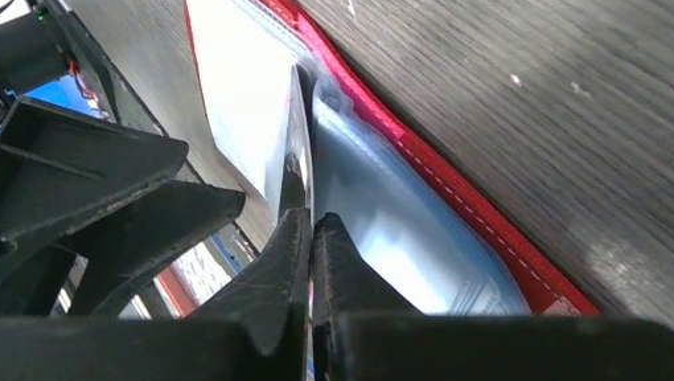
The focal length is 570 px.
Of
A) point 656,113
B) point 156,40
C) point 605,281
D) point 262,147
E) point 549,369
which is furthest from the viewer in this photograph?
point 156,40

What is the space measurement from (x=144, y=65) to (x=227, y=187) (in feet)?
0.291

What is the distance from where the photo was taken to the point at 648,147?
0.271ft

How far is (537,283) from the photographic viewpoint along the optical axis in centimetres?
11.6

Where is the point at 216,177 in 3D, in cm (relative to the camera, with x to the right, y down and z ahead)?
(-6.9, -0.7, 32.7)

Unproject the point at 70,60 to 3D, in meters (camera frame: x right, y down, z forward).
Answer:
(-0.235, -0.115, 0.491)

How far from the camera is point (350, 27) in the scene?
0.130 m

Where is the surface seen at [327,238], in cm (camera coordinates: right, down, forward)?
(-0.2, 1.0, 11.9)

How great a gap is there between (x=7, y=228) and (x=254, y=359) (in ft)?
0.735

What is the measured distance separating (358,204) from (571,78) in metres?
0.072

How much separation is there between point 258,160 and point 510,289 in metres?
0.121

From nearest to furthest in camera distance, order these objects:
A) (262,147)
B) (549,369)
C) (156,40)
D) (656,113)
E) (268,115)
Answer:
(549,369)
(656,113)
(268,115)
(262,147)
(156,40)

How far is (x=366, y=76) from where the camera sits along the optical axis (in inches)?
5.32

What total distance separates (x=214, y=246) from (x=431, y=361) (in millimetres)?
398

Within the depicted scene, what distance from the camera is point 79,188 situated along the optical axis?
23.0 cm

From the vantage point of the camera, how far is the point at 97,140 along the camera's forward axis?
23.7cm

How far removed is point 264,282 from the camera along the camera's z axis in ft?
0.309

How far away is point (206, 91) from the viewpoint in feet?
0.719

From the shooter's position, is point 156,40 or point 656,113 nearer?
point 656,113

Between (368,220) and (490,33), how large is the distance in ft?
0.214

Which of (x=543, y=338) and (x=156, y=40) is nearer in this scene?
(x=543, y=338)

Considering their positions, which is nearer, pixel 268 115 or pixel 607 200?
pixel 607 200

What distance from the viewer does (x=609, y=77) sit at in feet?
0.267
